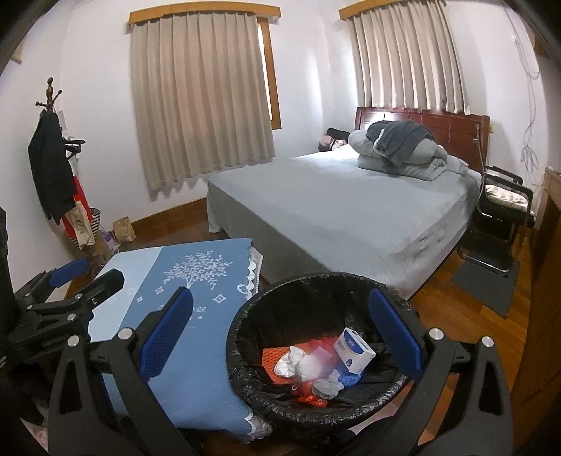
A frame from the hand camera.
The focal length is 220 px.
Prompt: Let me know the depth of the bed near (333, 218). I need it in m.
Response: 0.825 metres

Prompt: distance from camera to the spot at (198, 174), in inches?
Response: 85.8 inches

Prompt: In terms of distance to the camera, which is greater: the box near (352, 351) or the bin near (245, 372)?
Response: the box

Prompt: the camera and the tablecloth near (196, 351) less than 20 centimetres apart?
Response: no

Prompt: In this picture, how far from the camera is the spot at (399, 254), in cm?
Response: 62.8 centimetres

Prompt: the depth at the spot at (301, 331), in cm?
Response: 44.3 centimetres

